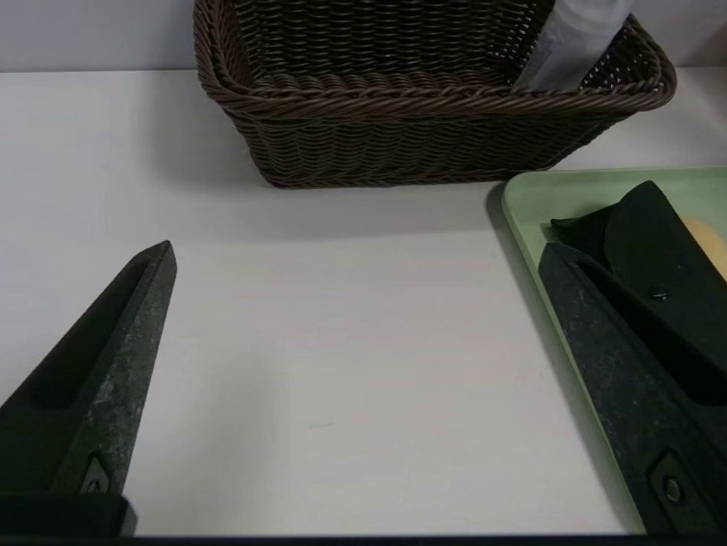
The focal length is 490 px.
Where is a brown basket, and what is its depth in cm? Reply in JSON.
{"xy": [299, 63], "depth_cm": 42.3}
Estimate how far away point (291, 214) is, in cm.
34.8
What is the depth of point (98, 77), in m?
0.434
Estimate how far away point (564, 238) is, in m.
0.334
